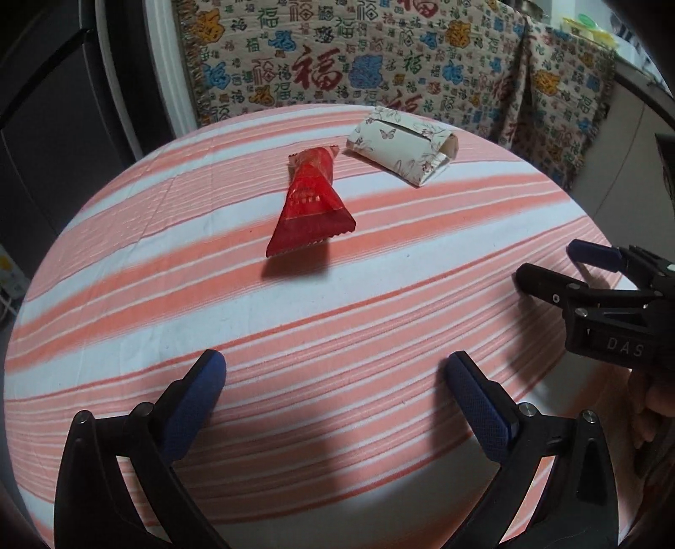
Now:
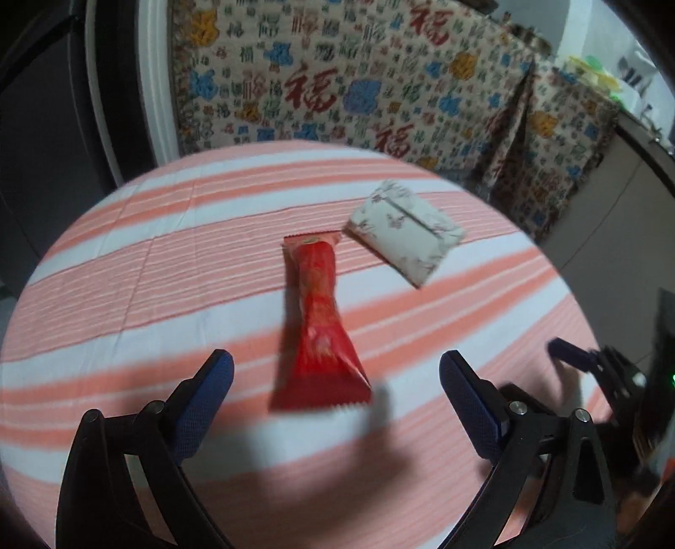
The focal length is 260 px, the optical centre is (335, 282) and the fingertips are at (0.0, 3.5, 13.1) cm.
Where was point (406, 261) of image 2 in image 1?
[401, 163]
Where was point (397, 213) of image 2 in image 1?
[388, 128]
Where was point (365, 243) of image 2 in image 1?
[363, 157]
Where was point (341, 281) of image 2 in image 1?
[340, 182]
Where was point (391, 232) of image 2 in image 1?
[385, 142]
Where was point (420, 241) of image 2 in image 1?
[412, 145]
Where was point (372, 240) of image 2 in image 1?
[369, 152]
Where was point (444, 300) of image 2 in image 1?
[444, 196]
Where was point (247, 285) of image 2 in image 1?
[254, 191]
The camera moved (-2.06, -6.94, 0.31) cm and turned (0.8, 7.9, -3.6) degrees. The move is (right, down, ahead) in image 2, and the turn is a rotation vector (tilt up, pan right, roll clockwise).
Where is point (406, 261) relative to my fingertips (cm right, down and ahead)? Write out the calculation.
Match in image 1: (401, 163)
Lens distortion: too large to triangulate
Estimated depth: about 18.2 cm
Right of the camera = (x - centre x) * depth / focal length = (406 - 335) * 18.2 / 260 = 5.0 cm
Down from the camera = (y - centre y) * depth / focal length = (261 - 282) * 18.2 / 260 = -1.5 cm
Offset = (right, down, depth) - fingertips = (5.0, -1.5, 18.2) - (0.0, 3.5, 13.1) = (5.0, -5.0, 5.1) cm
Between the fingers? no
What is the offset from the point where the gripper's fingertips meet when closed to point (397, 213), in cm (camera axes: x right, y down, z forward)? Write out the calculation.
Match in image 1: (388, 128)
Lens distortion: too large to triangulate
Estimated depth: about 18.4 cm
Right of the camera: about 4.6 cm
Down from the camera: about -5.1 cm
Offset = (right, down, depth) - fingertips = (4.6, -5.1, 18.4) - (0.0, 3.5, 13.1) = (4.6, -8.6, 5.3) cm
Between the fingers? no
